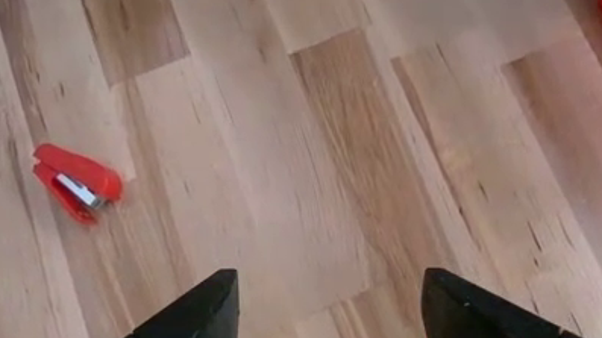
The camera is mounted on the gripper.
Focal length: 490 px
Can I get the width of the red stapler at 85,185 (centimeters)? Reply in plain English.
Measured across, the red stapler at 85,185 comes to 2.4 cm.
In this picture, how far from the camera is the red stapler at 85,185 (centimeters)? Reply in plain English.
Looking through the camera, the red stapler at 85,185 is about 21.9 cm away.
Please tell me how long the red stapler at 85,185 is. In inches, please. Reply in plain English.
Measured end to end, the red stapler at 85,185 is approximately 1.5 in.
